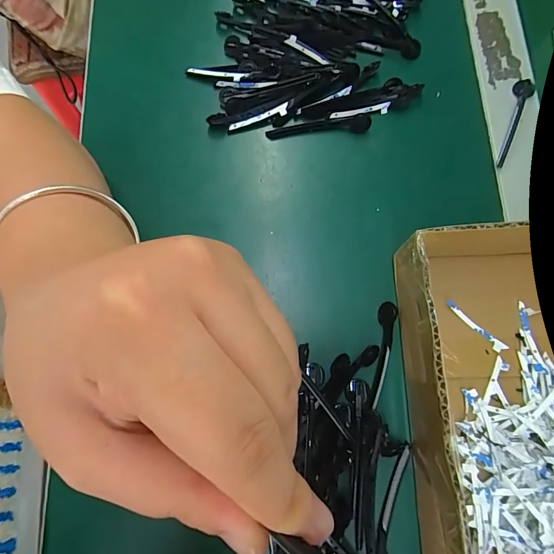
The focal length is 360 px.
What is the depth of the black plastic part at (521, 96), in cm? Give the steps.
Endpoints: (532, 81), (495, 167)
True size ≈ 6.7 cm
Size in the image = √((532 - 495)² + (167 - 81)²) = 94 px
Depth = focal length × true size / size in the image = 360 × 6.7 / 94 = 25.7 cm
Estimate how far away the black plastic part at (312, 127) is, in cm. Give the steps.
Endpoints: (266, 131), (371, 123)
True size ≈ 7.6 cm
Size in the image = √((371 - 266)² + (131 - 123)²) = 105 px
Depth = focal length × true size / size in the image = 360 × 7.6 / 105 = 26.1 cm
